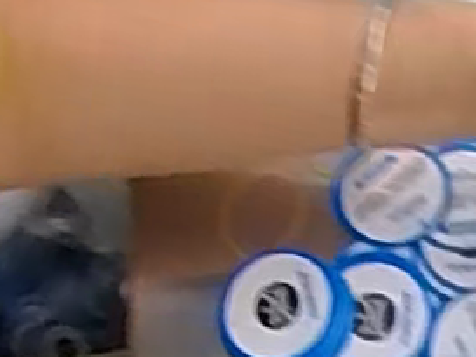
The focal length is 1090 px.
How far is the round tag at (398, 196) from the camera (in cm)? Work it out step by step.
Opposite edges: (332, 197), (449, 196)
Real size ≈ 5.1 cm
Size in pixels = √((449 − 332)² + (197 − 196)²) = 117 px
Depth = focal length × real size ÷ size in pixels = 1090 × 5.1 ÷ 117 = 47.5 cm
